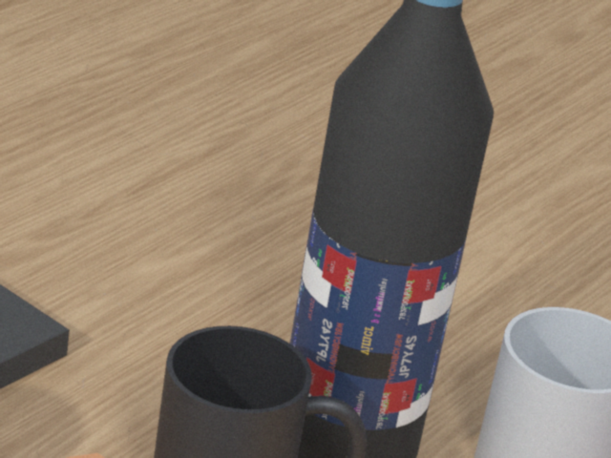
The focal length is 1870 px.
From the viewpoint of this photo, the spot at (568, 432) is 1060 mm away.
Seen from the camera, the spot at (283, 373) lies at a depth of 1036 mm.
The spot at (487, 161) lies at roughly 1457 mm from the camera.
